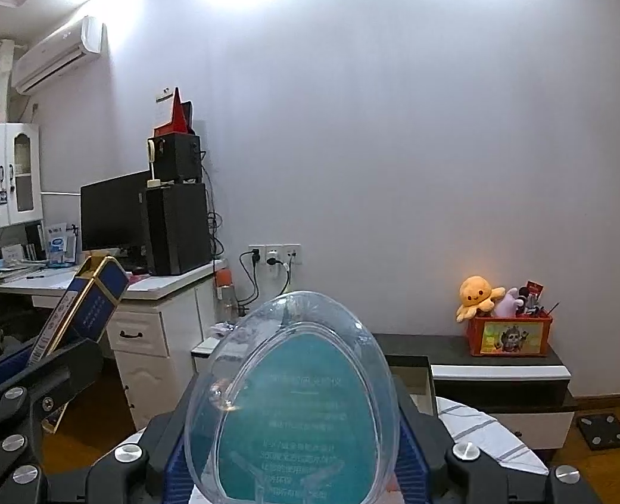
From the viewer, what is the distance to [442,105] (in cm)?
130.5

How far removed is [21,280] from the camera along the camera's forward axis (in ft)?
5.036

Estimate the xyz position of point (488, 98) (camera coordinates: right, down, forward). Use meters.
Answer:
(0.706, -0.624, 1.250)

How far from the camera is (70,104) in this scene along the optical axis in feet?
5.853

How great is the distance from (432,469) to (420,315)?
4.808 feet

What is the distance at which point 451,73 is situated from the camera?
1273mm

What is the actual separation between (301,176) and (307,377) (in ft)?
4.751

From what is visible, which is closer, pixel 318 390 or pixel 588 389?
pixel 318 390

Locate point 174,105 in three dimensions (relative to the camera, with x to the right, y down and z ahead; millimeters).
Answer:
(-537, -604, 1335)

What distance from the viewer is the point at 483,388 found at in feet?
3.527

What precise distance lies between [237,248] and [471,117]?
3.740 ft

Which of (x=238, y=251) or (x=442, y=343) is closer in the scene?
(x=442, y=343)

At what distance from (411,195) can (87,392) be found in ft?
6.418

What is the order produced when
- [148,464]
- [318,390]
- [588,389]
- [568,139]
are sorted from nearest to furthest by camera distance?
[148,464]
[318,390]
[568,139]
[588,389]

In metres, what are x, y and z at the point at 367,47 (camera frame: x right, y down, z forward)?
(0.243, -0.851, 1.340)

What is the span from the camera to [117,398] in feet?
5.449

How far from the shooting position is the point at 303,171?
1488mm

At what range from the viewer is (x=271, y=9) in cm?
141.3

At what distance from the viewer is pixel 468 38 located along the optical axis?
122.7 cm

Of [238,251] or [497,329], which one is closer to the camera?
[497,329]

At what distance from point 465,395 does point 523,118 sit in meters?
1.076

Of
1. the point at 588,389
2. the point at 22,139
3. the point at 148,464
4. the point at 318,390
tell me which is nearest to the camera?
the point at 148,464

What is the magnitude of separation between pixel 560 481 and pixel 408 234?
1408 millimetres
